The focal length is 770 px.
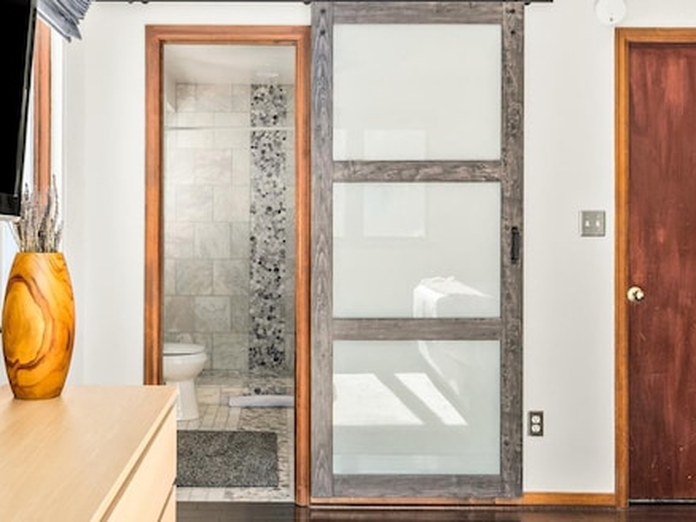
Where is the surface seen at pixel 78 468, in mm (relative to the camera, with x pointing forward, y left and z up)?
(1262, 454, -351)

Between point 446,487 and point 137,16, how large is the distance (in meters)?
2.60

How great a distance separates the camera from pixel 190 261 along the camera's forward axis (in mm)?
6146

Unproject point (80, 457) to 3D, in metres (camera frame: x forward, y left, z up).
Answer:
(1.33, 0.48, -0.35)

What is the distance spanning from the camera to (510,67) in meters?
3.56

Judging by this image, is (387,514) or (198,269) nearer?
(387,514)

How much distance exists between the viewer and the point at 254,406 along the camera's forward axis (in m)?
5.34

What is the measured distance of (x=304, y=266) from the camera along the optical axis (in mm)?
3569

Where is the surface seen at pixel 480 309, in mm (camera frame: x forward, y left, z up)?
(3582, -604, -224)

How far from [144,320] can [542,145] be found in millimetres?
2013

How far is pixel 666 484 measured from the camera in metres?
3.71

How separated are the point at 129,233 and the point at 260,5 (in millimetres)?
1215

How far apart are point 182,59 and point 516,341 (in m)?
3.20

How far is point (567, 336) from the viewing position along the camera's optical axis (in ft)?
11.9

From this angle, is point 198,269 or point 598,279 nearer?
point 598,279

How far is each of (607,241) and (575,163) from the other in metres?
0.39

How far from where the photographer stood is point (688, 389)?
3719 millimetres

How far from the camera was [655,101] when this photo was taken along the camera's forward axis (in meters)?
3.71

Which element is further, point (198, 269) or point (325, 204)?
point (198, 269)

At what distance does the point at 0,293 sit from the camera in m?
2.36

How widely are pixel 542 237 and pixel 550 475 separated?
43.2 inches
